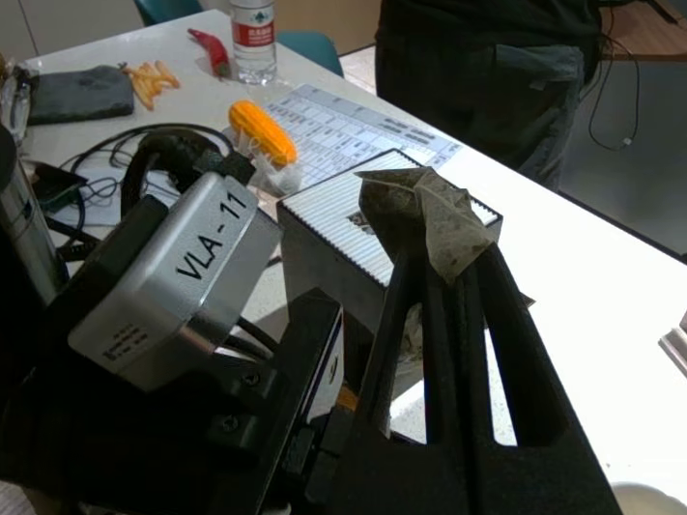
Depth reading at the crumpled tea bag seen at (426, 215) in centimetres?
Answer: 11.1 centimetres
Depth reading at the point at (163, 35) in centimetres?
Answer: 113.2 centimetres
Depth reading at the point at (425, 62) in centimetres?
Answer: 102.1 centimetres
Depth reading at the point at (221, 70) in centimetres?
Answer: 102.2 centimetres
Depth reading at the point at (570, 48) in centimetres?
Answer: 93.8 centimetres
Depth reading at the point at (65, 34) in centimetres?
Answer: 195.7 centimetres
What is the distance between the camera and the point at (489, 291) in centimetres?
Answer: 10.5 centimetres
